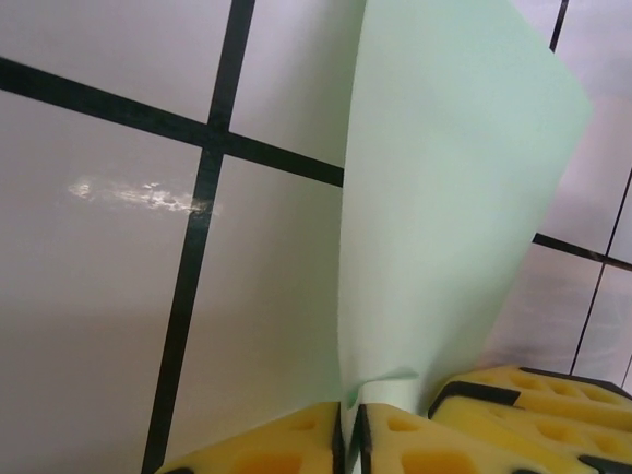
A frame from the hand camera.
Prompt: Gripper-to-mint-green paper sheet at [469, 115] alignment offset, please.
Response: Move the gripper 3.1 centimeters right and 5.7 centimeters up.

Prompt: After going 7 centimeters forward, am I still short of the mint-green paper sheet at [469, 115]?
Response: No

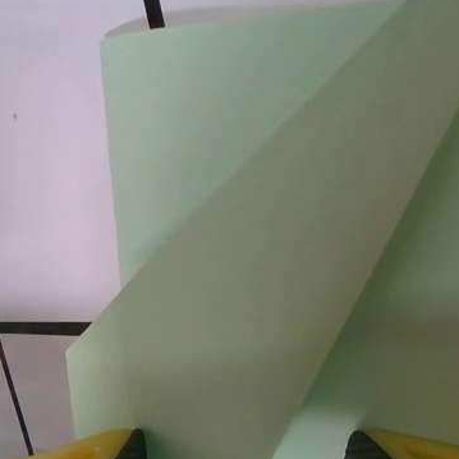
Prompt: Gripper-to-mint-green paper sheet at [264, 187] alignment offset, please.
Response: Move the gripper 0.2 centimeters right and 4.6 centimeters up.

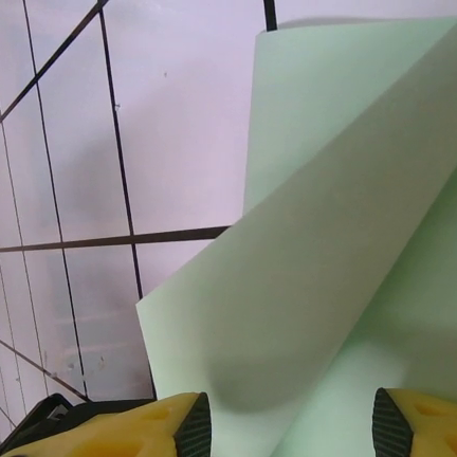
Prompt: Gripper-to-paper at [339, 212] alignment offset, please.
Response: Move the gripper 1.0 centimeters right and 4.1 centimeters up.

